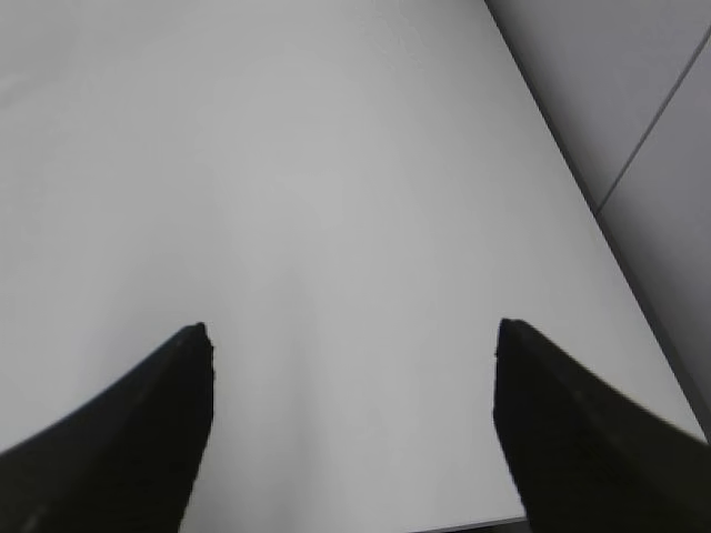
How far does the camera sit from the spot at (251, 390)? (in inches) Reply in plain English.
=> The spot at (251, 390) sits 13.9 inches from the camera.
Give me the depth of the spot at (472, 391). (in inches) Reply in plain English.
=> The spot at (472, 391) is at a depth of 14.6 inches.
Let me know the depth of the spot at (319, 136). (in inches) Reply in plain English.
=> The spot at (319, 136) lies at roughly 19.8 inches from the camera.
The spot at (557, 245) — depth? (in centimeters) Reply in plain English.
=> The spot at (557, 245) has a depth from the camera of 45.8 centimeters.
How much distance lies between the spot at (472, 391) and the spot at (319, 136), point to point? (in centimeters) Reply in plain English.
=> The Euclidean distance from the spot at (472, 391) to the spot at (319, 136) measures 26.5 centimeters.
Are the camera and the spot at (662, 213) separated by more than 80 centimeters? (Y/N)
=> N
